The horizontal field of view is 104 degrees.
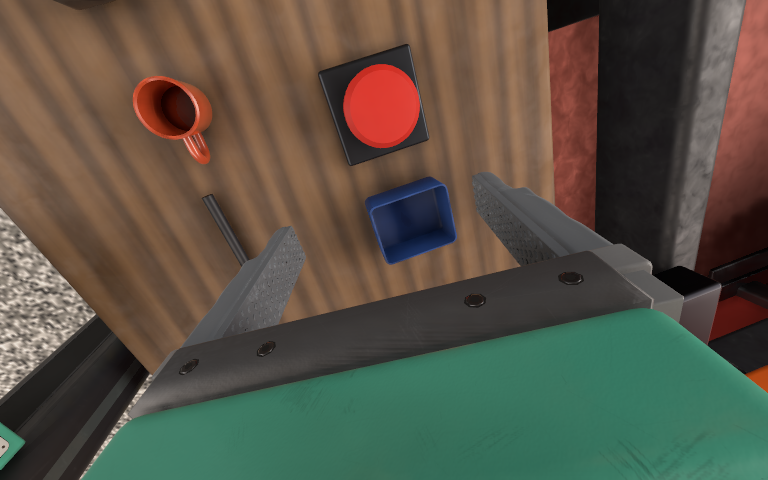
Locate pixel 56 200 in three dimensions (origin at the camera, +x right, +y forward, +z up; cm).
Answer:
(-43.9, 40.7, 5.3)

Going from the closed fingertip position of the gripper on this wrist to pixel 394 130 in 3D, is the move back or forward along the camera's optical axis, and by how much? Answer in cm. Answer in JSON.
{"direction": "forward", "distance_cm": 21.5}

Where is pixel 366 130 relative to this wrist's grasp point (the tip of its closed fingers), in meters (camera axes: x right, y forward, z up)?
(-0.023, 0.209, 0.129)

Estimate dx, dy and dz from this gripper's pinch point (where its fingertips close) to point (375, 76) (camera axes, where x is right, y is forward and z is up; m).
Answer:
(-0.011, 0.187, 0.187)

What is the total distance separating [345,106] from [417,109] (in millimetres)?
94

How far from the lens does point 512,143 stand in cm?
50.0

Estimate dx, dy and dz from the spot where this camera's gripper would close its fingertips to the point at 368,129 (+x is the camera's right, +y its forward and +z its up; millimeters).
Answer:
(-20, 209, 130)

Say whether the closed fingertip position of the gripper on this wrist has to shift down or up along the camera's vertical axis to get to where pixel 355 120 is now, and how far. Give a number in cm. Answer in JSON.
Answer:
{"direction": "up", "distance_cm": 13.9}

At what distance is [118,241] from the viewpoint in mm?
441

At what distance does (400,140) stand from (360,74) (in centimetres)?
9.4

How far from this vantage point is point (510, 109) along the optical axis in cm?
47.8

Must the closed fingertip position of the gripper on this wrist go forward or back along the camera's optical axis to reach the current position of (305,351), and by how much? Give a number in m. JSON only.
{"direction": "back", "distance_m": 0.117}

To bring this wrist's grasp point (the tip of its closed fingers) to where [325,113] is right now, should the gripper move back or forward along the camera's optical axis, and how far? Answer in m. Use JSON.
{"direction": "forward", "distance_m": 0.244}

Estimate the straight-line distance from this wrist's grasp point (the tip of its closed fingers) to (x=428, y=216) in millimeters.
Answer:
343

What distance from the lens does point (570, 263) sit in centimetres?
6.9

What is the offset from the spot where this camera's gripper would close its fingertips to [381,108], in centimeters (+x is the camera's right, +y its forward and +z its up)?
(-0.3, 20.0, 15.4)

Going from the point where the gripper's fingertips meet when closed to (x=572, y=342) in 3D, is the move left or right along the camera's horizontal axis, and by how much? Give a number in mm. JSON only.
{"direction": "right", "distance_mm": 32}

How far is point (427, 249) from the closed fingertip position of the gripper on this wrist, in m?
0.305

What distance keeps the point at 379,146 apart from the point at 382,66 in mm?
95

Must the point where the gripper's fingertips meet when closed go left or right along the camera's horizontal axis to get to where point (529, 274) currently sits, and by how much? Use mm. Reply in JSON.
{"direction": "right", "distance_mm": 33}
